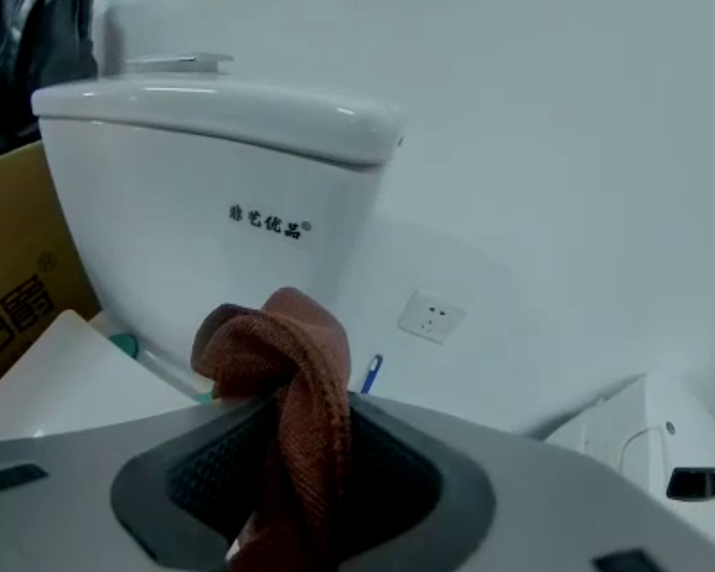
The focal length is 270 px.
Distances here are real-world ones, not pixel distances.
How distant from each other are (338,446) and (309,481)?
16 millimetres

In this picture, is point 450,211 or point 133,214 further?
point 450,211

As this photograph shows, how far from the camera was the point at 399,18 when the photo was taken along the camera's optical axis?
0.20m

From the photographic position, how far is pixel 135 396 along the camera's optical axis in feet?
0.79

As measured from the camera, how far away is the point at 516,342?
1.354 ft

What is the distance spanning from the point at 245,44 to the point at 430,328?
0.48m

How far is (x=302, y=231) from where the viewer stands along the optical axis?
0.444 ft

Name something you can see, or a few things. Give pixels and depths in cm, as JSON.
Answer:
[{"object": "reddish-brown cloth", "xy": [284, 384], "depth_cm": 10.8}]

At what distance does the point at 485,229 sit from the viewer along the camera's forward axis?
1.048 feet

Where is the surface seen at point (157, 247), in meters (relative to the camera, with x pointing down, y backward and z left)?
(-0.028, -0.177, 0.158)

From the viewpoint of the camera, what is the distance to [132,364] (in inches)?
10.03

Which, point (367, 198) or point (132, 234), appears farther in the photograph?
point (132, 234)

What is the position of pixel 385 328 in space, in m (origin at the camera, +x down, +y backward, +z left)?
(0.071, -0.459, -0.047)

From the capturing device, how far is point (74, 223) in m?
0.21

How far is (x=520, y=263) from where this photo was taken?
0.33 m

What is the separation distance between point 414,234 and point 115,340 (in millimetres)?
436

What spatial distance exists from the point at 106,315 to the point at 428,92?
0.52 metres

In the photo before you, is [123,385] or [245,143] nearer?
[245,143]
